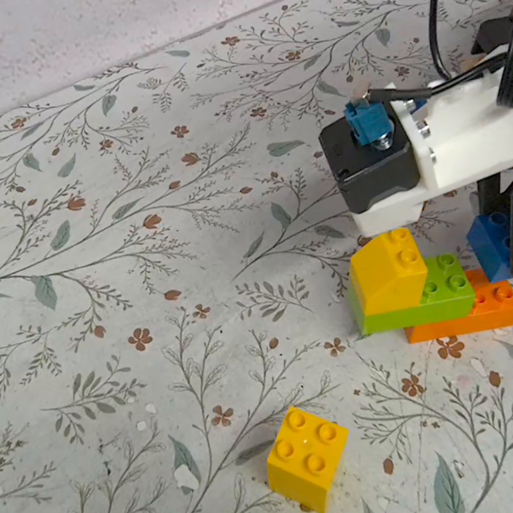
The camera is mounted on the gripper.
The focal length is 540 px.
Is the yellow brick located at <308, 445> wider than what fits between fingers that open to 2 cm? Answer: Yes.
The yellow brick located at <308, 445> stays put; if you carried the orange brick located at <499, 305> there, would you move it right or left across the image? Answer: left
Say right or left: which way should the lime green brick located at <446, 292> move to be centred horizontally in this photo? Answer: left
